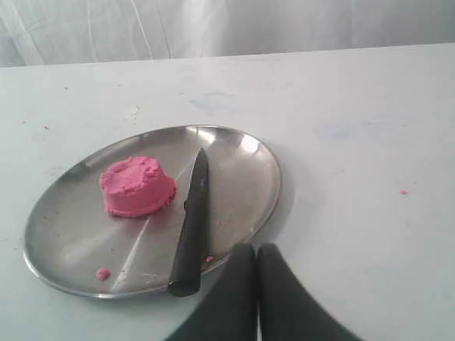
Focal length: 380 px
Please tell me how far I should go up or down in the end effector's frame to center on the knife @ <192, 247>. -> 0.099 metres down
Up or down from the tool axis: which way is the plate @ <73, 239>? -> down
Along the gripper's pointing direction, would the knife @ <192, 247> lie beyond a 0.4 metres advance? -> no
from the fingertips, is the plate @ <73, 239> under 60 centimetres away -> yes
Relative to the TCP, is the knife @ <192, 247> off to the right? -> no
